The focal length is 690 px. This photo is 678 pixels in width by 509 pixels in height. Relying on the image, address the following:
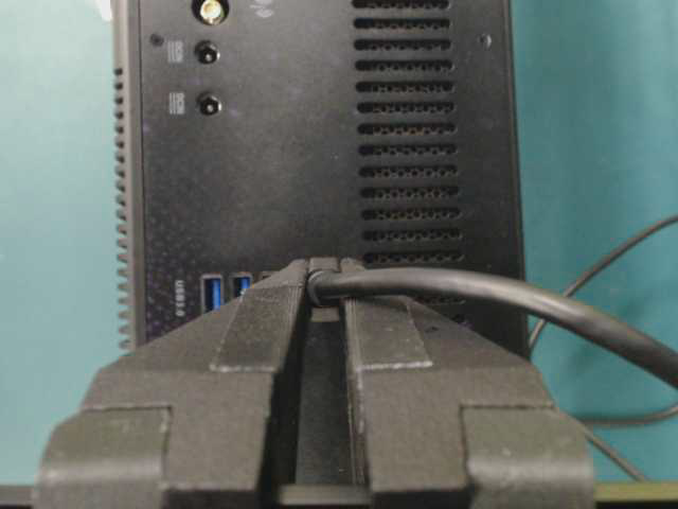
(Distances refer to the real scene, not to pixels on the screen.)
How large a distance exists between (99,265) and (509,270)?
0.891 ft

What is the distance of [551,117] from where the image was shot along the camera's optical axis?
0.41 m

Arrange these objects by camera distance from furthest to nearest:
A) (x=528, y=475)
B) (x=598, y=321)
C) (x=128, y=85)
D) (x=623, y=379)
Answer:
(x=623, y=379) > (x=128, y=85) > (x=598, y=321) > (x=528, y=475)

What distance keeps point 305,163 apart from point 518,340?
8.2 cm

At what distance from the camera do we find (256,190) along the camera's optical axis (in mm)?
201

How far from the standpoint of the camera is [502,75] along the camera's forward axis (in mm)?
209

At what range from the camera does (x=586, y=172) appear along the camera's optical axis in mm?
409

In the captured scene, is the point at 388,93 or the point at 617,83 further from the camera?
the point at 617,83

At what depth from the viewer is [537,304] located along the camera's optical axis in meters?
0.11

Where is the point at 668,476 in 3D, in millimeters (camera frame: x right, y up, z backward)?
(193, -122, -396)

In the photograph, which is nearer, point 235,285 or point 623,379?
point 235,285

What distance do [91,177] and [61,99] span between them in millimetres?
50

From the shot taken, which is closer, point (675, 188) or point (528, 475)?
point (528, 475)

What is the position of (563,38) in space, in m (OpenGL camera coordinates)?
(0.138, 0.137, -0.415)

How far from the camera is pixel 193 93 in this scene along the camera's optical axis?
7.89 inches

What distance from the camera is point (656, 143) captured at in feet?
1.36

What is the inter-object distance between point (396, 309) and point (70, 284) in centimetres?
31.7

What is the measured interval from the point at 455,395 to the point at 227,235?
0.12 meters

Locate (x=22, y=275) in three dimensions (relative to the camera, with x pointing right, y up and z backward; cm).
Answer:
(-18.1, -0.6, -39.9)

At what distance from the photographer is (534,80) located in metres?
0.41

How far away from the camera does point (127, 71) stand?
19.9 centimetres

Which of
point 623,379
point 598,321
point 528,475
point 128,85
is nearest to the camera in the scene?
point 528,475

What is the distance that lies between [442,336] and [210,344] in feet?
0.12
